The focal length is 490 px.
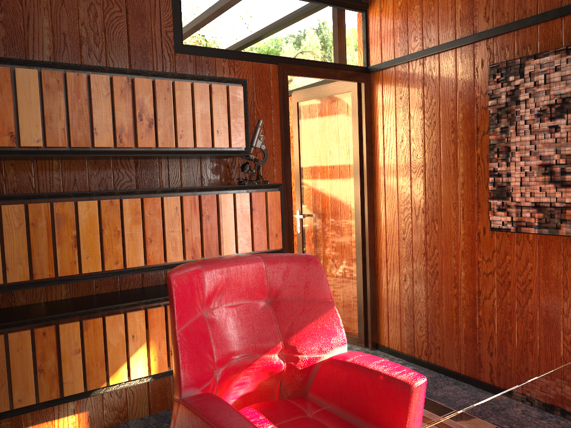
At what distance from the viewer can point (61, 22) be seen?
2.33 meters

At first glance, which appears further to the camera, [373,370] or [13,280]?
[13,280]

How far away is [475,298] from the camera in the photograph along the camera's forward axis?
2807 millimetres

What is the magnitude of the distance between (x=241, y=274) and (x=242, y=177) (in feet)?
4.13

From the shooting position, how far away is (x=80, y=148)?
2122 millimetres

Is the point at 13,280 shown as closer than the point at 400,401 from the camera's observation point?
No

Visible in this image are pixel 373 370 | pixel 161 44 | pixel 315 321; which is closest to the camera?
pixel 373 370

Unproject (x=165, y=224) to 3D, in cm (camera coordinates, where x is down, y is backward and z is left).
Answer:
(5, -231, 56)

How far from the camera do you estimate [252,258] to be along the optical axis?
174cm

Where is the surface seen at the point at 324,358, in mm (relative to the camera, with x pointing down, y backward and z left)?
(487, -1672, -133)

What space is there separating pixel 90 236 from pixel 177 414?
105 cm

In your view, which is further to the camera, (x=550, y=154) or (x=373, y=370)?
(x=550, y=154)

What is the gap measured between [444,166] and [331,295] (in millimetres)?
1556

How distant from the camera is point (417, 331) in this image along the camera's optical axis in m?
3.19

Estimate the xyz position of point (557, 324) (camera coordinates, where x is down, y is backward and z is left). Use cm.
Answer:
(54, -242, -133)

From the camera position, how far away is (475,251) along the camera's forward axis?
278 centimetres

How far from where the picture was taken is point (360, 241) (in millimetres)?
3498

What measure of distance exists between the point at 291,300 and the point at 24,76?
1382mm

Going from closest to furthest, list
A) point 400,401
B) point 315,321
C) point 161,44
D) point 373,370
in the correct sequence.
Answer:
point 400,401 → point 373,370 → point 315,321 → point 161,44

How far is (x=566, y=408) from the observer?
1.21 meters

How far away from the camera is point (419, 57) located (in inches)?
118

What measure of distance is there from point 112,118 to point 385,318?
2.23 meters

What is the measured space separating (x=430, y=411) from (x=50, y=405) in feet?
5.97
